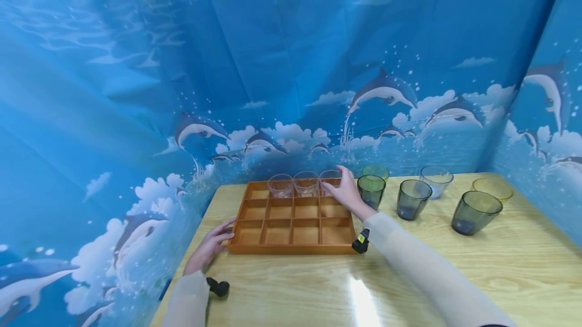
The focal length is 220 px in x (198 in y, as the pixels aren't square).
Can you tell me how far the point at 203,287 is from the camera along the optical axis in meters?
0.47

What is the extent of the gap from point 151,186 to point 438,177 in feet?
2.67

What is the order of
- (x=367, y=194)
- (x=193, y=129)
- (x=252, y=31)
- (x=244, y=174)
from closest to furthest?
1. (x=252, y=31)
2. (x=367, y=194)
3. (x=193, y=129)
4. (x=244, y=174)

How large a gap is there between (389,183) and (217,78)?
0.66m

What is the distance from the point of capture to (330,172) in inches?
29.69

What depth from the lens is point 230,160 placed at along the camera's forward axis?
79.2cm

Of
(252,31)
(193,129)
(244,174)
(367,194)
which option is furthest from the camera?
(244,174)

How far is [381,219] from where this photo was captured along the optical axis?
44.6 centimetres

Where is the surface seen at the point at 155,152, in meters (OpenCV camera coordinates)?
(-0.342, -0.030, 0.541)

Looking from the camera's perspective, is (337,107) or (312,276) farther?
(337,107)

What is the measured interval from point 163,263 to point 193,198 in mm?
245

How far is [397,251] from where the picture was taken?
394 millimetres

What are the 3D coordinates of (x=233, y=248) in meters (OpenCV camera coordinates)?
(-0.161, 0.257, 0.593)

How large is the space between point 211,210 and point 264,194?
0.19 meters

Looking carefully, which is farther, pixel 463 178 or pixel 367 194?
pixel 463 178

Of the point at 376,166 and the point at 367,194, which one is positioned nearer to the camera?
the point at 367,194

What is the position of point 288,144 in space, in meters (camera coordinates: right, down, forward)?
(-0.008, -0.071, 0.701)

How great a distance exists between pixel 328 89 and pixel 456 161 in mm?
518

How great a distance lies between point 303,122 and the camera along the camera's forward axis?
25.50 inches

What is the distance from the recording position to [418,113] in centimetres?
63.9

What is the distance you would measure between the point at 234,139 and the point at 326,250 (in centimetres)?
47.3

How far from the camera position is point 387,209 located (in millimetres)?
660

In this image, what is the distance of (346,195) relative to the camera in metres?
0.52
